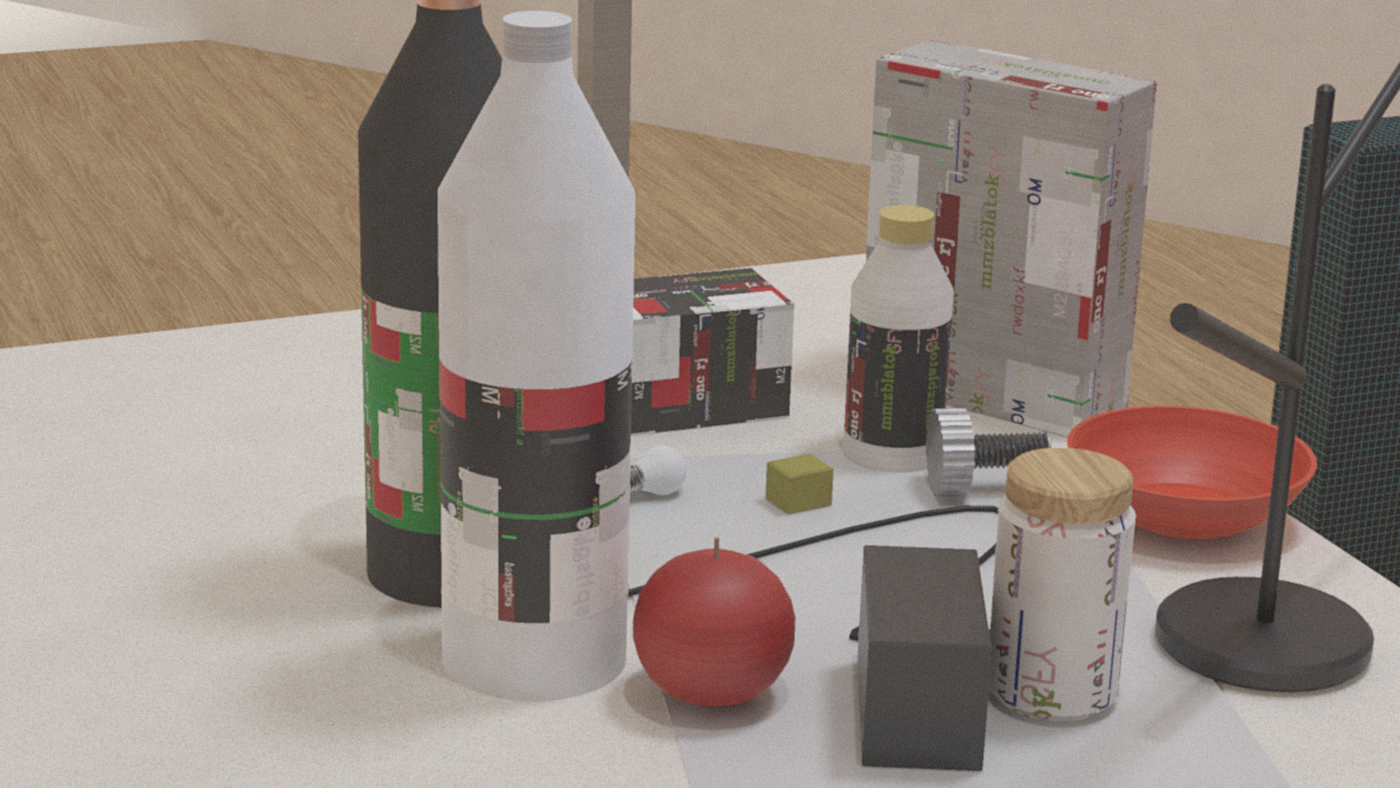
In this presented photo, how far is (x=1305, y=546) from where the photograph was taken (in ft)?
4.65

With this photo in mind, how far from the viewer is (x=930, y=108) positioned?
1.54 meters

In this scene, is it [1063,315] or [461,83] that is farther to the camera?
[1063,315]

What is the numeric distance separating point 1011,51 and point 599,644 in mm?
3674

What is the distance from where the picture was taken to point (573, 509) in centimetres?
120.2

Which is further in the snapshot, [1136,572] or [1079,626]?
[1136,572]

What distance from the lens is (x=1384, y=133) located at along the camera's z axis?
271.3 centimetres

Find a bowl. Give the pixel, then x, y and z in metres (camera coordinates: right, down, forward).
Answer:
(1193, 466), at (0.275, 0.040, 1.484)

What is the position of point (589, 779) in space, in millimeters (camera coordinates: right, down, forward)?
(-48, 169, 1166)

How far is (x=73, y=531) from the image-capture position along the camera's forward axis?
1.39 meters

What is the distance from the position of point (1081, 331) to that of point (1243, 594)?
24.9 centimetres

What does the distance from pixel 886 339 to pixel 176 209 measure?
10.995 feet

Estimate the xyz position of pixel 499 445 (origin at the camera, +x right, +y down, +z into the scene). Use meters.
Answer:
(-0.089, 0.023, 1.188)

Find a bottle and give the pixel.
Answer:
(897, 345)

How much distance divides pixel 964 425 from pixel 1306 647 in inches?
9.79

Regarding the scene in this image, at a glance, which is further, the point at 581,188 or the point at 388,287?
the point at 388,287

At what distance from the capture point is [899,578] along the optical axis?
1.22 m

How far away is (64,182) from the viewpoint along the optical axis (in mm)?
4777

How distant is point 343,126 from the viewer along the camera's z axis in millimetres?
5169
